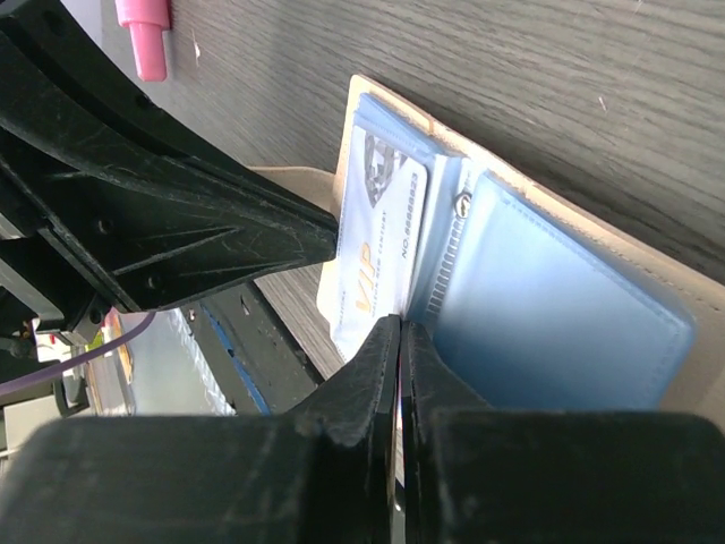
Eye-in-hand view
Input: Find the real distance, not the image one, between the spot at pixel <506, 312> and the spot at pixel <54, 143>.
Output: 0.134 metres.
Input: For this image, determine the depth of the spot at pixel <262, 88>.
Output: 0.252 metres.
Input: Depth ordering question: the spot at pixel <448, 258> in front of the spot at pixel <54, 275> relative to the camera?
Output: Yes.
Input: Of the spot at pixel <54, 143> and the spot at pixel <506, 312>, which lies nearer to the camera?
Output: The spot at pixel <506, 312>.
Input: Give me the direct distance from the spot at pixel <262, 88> to the spot at pixel <54, 275>.
Output: 0.130 metres.
